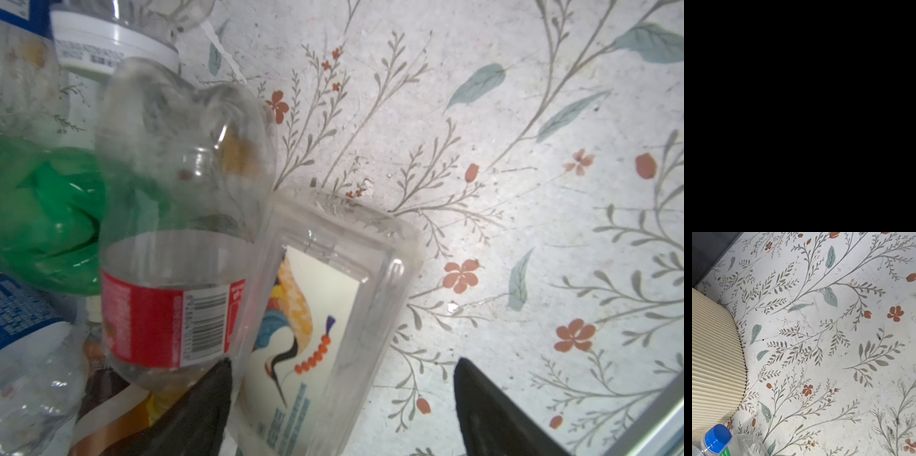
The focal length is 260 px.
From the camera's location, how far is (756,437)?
0.33m

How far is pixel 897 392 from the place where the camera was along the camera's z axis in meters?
0.25

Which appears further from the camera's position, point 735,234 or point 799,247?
point 735,234

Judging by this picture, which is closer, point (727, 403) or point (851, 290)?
point (851, 290)

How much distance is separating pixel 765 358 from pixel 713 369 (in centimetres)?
7.3

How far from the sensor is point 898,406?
0.813 ft

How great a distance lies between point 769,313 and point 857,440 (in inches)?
8.52

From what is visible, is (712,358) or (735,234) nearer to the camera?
(712,358)

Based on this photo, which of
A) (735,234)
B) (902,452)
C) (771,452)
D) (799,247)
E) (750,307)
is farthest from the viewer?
(735,234)

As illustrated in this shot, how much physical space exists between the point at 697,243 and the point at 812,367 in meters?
0.37

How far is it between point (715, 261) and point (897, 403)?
0.47 m

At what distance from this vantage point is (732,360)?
0.37m

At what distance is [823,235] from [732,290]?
0.608 feet

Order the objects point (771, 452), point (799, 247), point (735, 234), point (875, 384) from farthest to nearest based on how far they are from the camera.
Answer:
point (735, 234) > point (799, 247) > point (771, 452) > point (875, 384)

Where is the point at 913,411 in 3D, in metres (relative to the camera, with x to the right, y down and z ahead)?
(0.100, 0.059, 0.239)

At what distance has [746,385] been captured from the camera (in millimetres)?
377

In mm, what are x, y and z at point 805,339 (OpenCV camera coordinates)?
(1, -5, 339)

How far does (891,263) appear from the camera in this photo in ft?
0.98

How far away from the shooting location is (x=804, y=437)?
297 millimetres

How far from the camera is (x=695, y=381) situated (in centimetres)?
30.9

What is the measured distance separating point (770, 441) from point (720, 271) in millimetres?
326

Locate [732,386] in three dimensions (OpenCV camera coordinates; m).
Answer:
(-0.097, 0.055, 0.354)

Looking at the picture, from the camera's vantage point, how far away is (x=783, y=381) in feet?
1.11
